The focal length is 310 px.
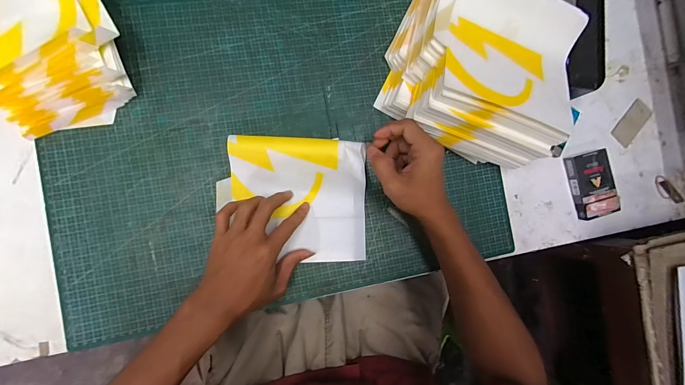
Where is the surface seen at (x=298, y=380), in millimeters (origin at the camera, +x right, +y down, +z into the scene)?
(-62, 262, 427)

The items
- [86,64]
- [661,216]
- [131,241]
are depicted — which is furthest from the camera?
[661,216]

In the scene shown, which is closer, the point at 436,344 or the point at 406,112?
the point at 406,112

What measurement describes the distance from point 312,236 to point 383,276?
115 mm

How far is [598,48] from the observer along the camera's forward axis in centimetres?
42.3

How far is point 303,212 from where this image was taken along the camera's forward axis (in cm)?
39.9

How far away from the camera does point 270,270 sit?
1.139 feet

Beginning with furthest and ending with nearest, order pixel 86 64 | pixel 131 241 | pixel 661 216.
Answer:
1. pixel 661 216
2. pixel 131 241
3. pixel 86 64

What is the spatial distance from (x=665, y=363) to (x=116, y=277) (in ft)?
2.270

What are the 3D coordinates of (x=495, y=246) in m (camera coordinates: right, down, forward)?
(0.225, 0.079, 0.451)

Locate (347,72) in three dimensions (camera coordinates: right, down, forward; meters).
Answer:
(0.007, -0.167, 0.426)

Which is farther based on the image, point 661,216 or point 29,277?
point 661,216

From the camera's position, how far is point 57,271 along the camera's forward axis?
0.363 metres

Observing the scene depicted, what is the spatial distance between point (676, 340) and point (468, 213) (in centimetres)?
29.2

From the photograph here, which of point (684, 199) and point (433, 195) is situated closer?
point (433, 195)

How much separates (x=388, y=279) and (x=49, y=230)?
0.421 metres

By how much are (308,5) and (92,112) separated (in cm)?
30.2

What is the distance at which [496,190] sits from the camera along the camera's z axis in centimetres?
45.7

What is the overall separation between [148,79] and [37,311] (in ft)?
1.000

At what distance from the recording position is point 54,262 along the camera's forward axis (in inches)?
14.24

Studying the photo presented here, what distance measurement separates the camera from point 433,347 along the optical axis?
20.69 inches

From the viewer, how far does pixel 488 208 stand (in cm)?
45.5

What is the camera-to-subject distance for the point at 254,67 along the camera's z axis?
0.406 m
